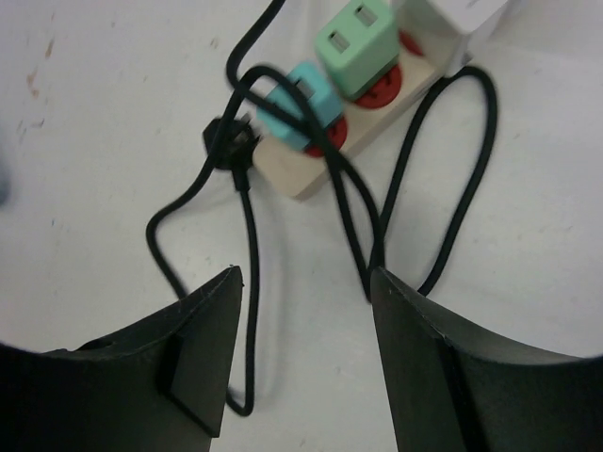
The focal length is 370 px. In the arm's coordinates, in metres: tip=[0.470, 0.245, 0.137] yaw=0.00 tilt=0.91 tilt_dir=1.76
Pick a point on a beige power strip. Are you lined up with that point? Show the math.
Beige power strip: pixel (296, 179)
Where the gripper would land if it went straight down: (348, 259)
Offset right in the picture ≈ -0.031 m
Offset up in the picture ≈ 0.055 m
Picture right, in the arm's axes = (cos(yaw), sin(yaw)) = (cos(0.00), sin(0.00)) = (1.000, 0.000)
Picture up, in the arm's axes = (-sin(yaw), cos(yaw)) = (0.000, 1.000)
Move = offset right * picture right + offset up * picture up = -0.031 * (1.000, 0.000) + 0.055 * (0.000, 1.000) = (-0.031, 0.055) m
Target = tip + move = (0.470, 0.245) + (-0.031, 0.055) = (0.439, 0.300) m
Length of the move = sqrt((-0.031)^2 + 0.055^2) = 0.063 m
Lined up (within 0.02 m)? 0.063 >= 0.02, so no
